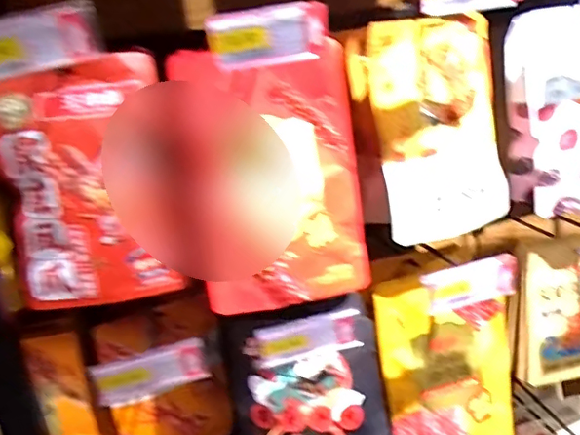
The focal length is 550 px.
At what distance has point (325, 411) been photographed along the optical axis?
604 mm

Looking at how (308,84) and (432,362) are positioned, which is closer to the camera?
(308,84)

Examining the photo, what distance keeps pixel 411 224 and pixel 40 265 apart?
390 mm

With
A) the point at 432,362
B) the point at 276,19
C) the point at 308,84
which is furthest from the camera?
the point at 432,362

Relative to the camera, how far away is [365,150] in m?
0.649

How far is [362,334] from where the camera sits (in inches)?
23.49

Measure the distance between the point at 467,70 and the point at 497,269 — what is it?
229 millimetres

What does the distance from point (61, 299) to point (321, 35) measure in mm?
365

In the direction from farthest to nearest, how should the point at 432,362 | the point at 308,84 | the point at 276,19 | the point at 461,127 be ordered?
1. the point at 432,362
2. the point at 461,127
3. the point at 308,84
4. the point at 276,19

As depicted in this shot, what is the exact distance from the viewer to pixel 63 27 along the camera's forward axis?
16.87 inches

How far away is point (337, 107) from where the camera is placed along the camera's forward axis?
54.1cm

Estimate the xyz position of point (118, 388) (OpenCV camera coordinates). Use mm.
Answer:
(-165, 164, 528)

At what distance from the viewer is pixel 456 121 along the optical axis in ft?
1.950

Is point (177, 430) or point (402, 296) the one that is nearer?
point (402, 296)

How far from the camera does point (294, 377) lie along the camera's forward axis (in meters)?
0.607

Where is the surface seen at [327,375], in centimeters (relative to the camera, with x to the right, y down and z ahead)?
(4.1, 17.6, 60.6)

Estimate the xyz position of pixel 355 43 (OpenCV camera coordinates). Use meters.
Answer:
(0.073, -0.193, 0.606)

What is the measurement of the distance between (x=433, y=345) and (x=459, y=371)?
0.052 m

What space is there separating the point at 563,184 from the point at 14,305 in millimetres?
620

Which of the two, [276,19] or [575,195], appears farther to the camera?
[575,195]

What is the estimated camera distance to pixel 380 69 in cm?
57.2

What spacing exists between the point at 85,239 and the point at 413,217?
339mm

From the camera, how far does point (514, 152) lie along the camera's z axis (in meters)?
0.673
